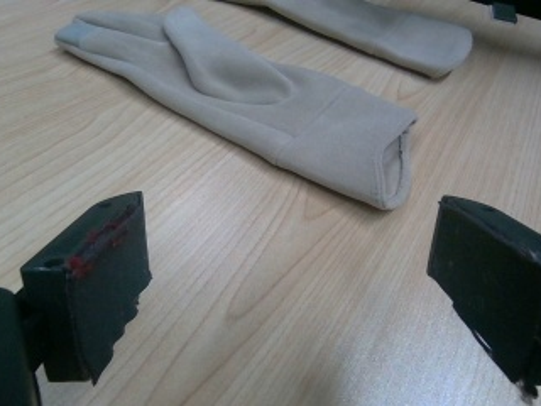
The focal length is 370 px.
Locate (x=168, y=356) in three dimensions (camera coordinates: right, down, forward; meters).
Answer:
(-0.034, 0.051, 0.121)

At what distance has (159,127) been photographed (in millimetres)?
200

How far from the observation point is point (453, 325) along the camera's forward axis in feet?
0.46

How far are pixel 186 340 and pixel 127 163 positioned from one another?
9.6cm

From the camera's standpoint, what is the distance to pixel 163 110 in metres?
0.21

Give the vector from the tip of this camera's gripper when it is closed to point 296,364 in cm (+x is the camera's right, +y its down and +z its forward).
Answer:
(0.4, 4.7, 1.0)

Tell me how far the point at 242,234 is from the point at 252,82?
0.355 feet

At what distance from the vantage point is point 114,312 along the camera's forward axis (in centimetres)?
7.6

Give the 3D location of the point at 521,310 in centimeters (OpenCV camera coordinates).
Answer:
(4.8, 2.1, 7.2)

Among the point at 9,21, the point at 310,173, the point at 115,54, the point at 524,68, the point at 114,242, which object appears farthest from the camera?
the point at 524,68

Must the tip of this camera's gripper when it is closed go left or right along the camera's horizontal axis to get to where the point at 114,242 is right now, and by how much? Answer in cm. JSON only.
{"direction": "left", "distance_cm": 3.8}

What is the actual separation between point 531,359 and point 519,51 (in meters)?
0.33

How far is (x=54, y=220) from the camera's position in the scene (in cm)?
15.2

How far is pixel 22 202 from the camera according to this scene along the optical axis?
157 millimetres

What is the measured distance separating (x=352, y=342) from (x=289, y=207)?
6.6cm

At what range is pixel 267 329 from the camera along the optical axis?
0.431 feet

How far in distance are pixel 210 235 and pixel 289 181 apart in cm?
5.1

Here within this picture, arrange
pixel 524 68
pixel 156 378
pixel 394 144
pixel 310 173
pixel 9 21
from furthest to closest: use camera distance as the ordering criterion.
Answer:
pixel 524 68, pixel 9 21, pixel 394 144, pixel 310 173, pixel 156 378

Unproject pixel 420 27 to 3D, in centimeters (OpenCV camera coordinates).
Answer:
(12.7, -14.9, 31.5)

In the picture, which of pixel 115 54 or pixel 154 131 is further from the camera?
pixel 115 54

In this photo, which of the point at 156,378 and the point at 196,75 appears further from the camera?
the point at 196,75

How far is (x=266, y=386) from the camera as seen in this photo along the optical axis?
4.66 inches

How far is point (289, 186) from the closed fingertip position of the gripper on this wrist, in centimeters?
6.9

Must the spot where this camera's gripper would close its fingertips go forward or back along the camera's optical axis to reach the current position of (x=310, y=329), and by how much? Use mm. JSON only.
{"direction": "forward", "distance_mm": 20}

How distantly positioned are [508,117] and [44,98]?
28.9cm

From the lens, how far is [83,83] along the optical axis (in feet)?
0.73

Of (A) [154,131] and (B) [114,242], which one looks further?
(A) [154,131]
